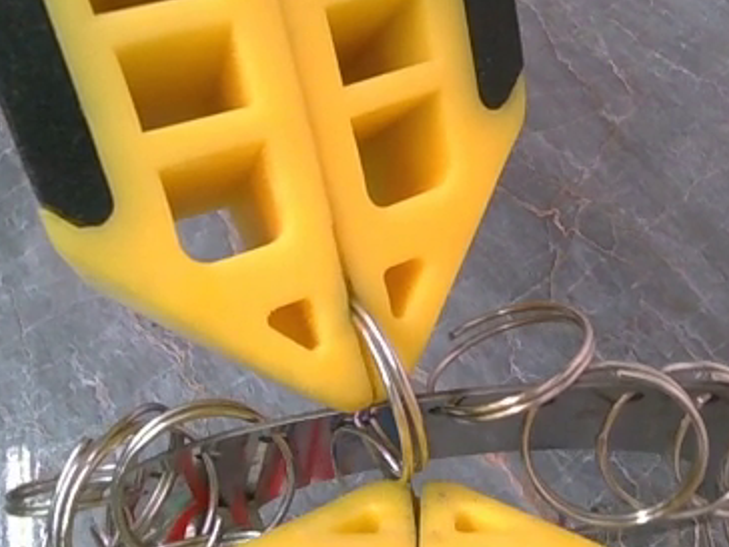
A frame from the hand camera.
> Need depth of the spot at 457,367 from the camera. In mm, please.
About 286 mm
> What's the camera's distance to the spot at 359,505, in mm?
About 84 mm
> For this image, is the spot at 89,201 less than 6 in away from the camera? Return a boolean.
True
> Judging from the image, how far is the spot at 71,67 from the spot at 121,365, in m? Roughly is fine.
About 0.23 m
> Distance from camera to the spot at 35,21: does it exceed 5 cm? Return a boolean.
True
